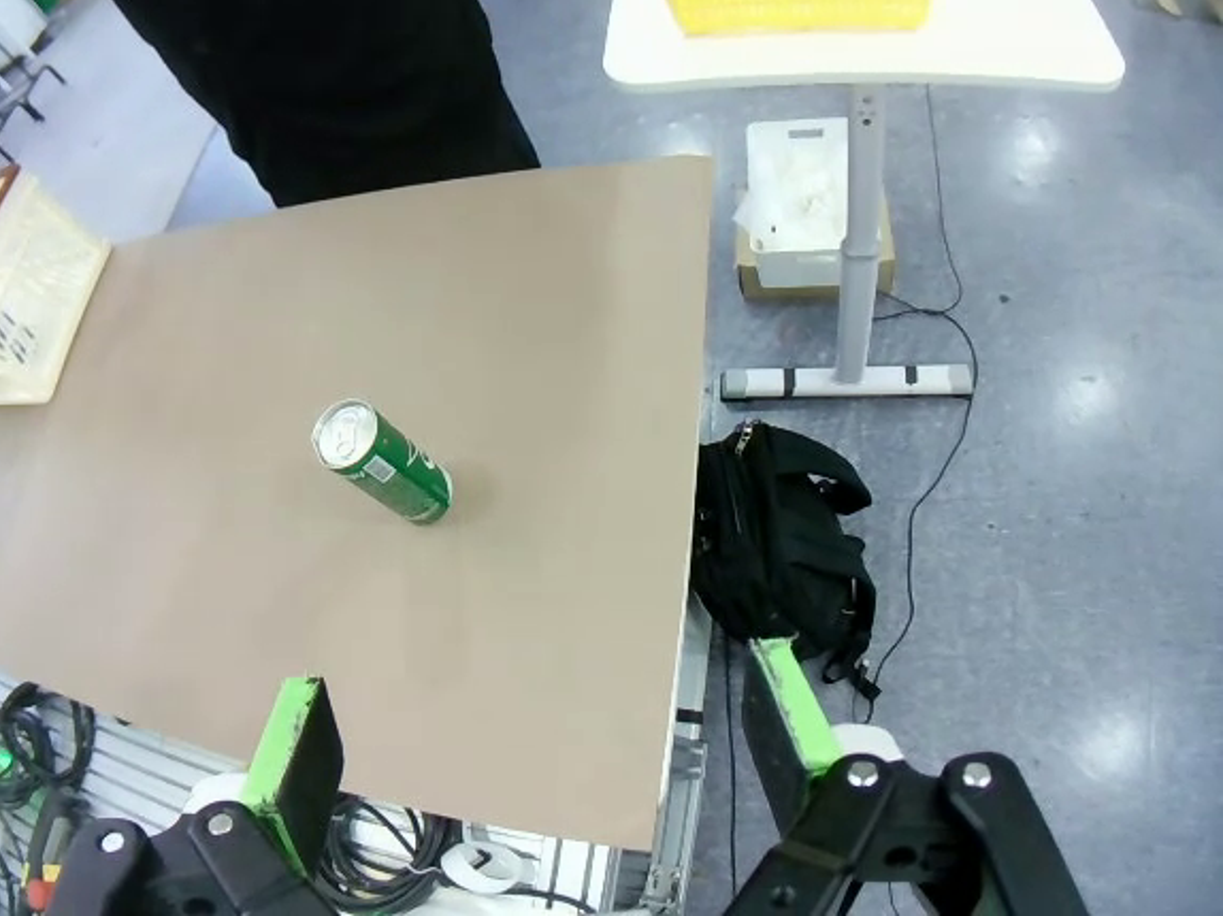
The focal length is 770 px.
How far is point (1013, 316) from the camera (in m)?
1.440
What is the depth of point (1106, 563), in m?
1.176
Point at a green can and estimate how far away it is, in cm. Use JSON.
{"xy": [359, 446], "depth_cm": 51.8}
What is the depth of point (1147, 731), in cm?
101.4
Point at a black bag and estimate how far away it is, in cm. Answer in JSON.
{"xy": [780, 574], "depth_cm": 104.9}
